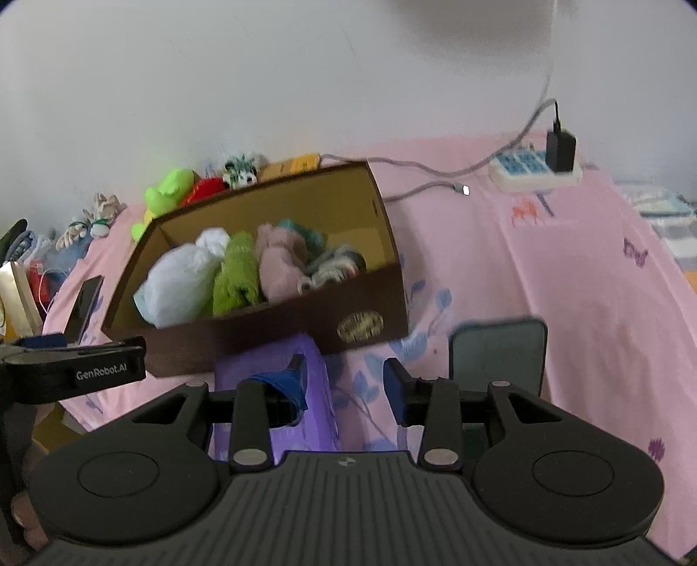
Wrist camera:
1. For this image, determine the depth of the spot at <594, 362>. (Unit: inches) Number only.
10.2
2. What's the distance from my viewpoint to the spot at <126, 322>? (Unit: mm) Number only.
316
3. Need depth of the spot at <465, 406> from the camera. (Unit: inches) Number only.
3.3
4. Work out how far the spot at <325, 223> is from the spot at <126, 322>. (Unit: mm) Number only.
299
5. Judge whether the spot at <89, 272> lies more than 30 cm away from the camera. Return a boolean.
True
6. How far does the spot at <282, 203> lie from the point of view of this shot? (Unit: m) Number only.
0.429
